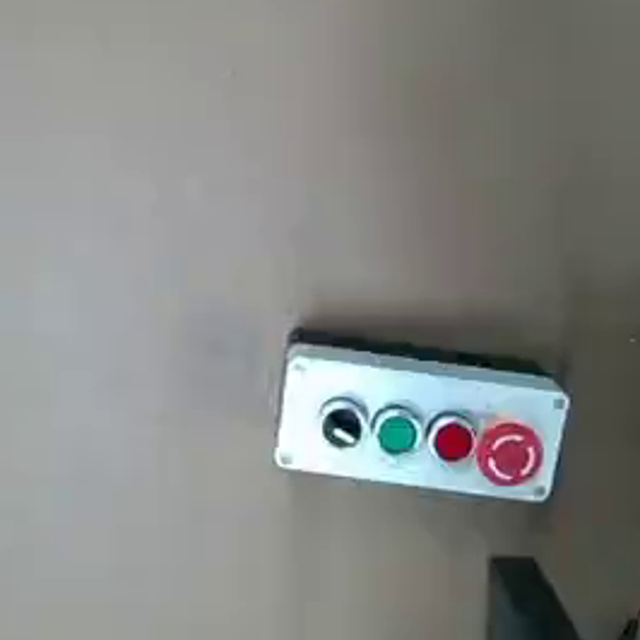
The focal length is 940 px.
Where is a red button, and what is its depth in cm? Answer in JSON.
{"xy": [508, 446], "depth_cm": 54.8}
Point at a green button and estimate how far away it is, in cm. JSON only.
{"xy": [395, 429], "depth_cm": 55.4}
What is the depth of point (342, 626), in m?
0.66
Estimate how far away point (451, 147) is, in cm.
59.9
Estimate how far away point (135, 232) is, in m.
0.61
